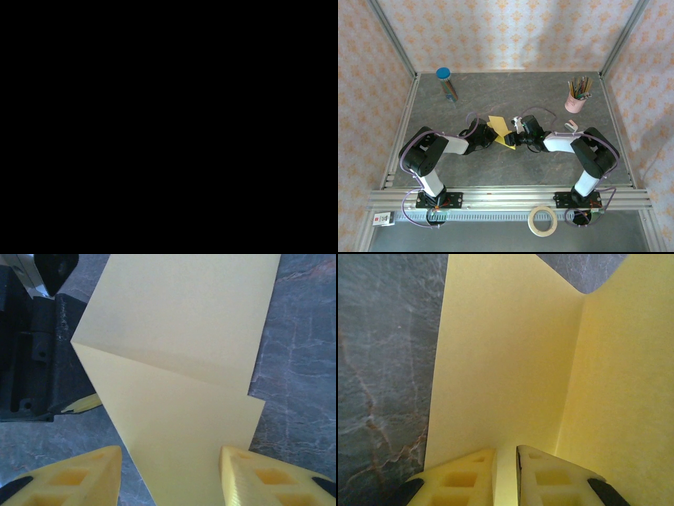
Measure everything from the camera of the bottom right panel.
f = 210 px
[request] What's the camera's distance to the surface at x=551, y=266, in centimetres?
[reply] I'd say 10.1 cm.
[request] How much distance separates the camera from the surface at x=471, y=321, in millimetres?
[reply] Maybe 73 mm.
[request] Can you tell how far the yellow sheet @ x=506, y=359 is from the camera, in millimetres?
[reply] It's roughly 90 mm from the lens.
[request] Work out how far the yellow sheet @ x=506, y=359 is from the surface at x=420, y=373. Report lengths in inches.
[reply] The distance is about 1.5 in.
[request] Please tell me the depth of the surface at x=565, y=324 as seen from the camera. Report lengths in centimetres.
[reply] Around 11.5 cm.
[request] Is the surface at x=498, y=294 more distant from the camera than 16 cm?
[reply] No
